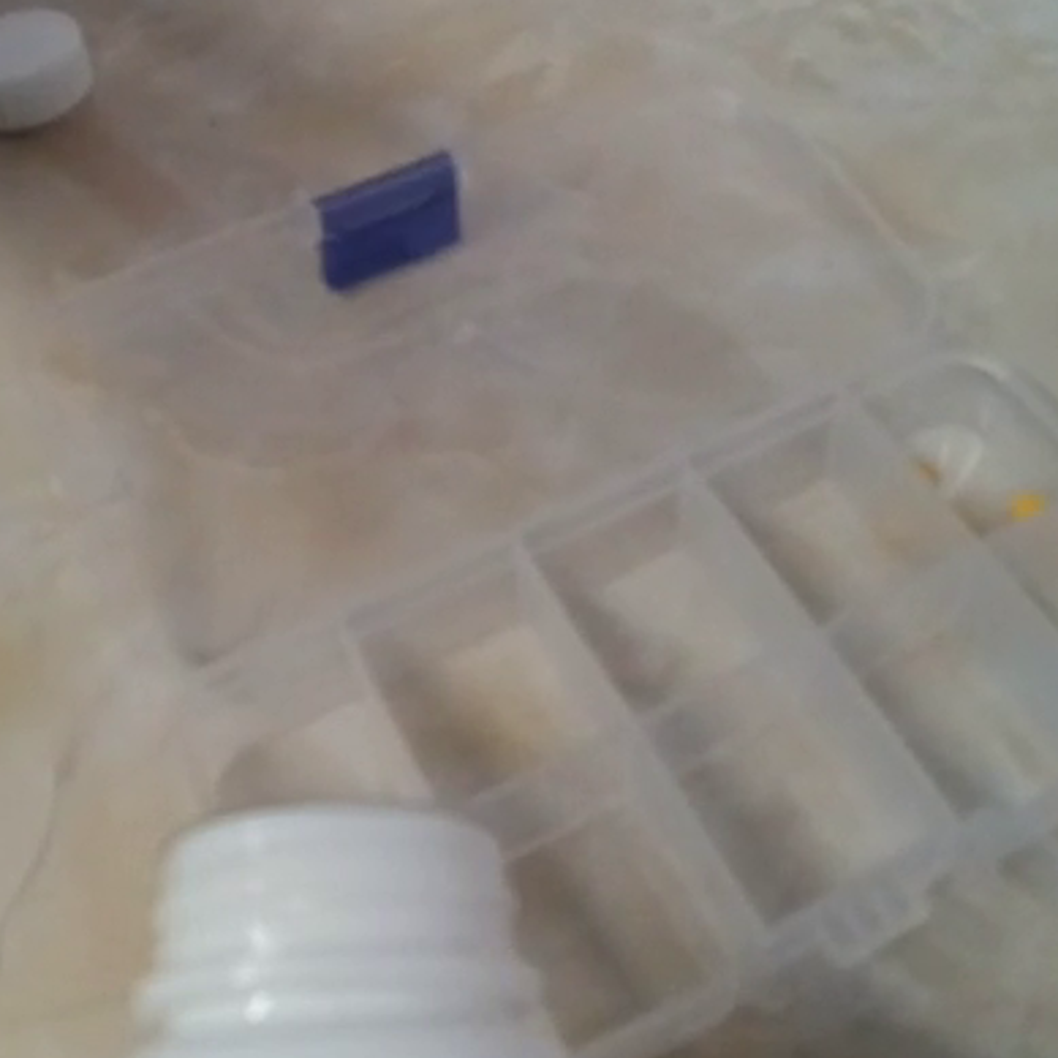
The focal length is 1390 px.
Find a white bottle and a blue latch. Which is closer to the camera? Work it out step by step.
White bottle: at (338, 977), depth ≈ 8.3 cm
Blue latch: at (393, 221), depth ≈ 22.3 cm
Depths: 8.3 < 22.3
Closer: white bottle
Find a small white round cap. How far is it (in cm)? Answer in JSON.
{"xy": [17, 72], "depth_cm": 28.0}
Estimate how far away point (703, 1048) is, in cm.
15.0
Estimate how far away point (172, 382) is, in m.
0.23
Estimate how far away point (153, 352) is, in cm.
23.7
